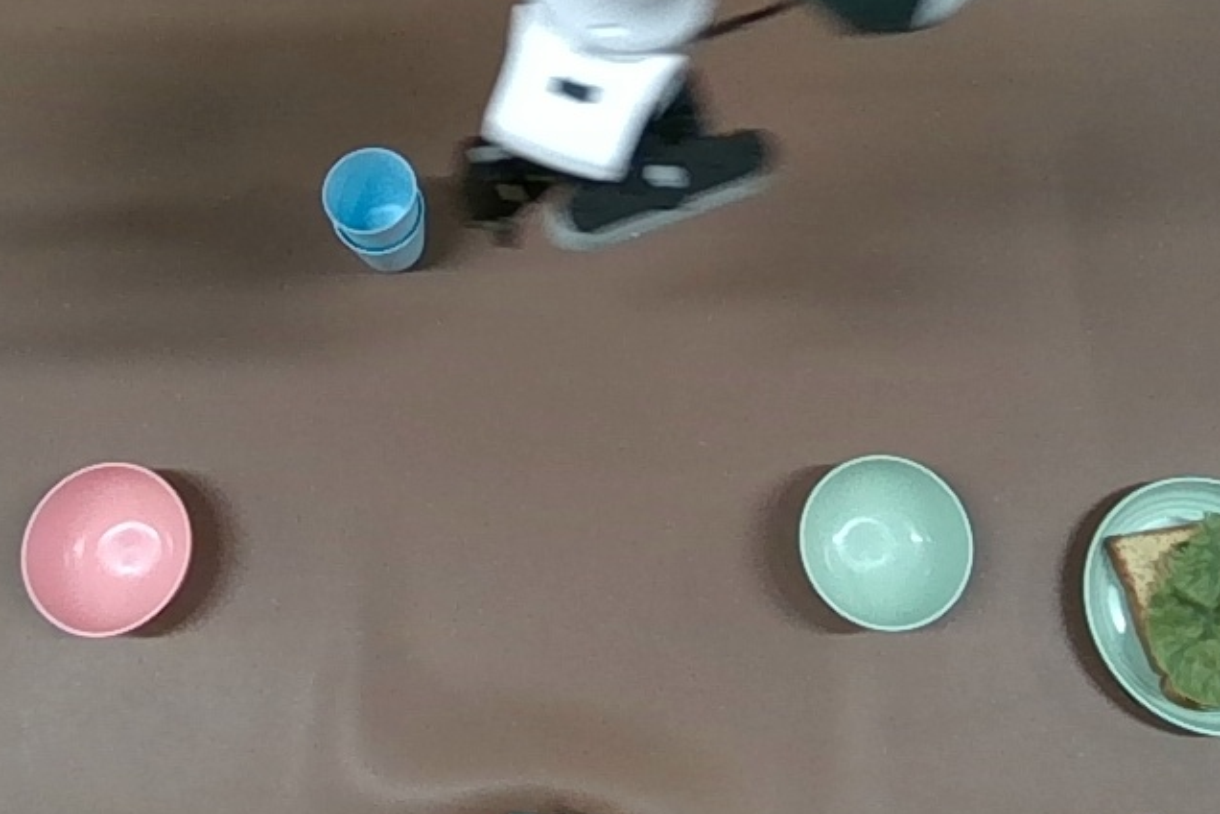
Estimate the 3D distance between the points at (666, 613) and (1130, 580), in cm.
36.5
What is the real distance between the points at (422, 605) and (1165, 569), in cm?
58.4
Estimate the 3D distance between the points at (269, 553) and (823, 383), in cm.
48.4
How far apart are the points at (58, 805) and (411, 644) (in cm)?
29.3
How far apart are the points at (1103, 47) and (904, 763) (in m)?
0.663
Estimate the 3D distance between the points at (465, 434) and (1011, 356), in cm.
47.0
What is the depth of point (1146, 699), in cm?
96.9
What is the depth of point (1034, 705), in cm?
98.3
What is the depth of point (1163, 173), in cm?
113.4
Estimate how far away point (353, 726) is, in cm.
98.1
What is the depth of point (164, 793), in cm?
97.8
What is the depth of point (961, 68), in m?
1.174
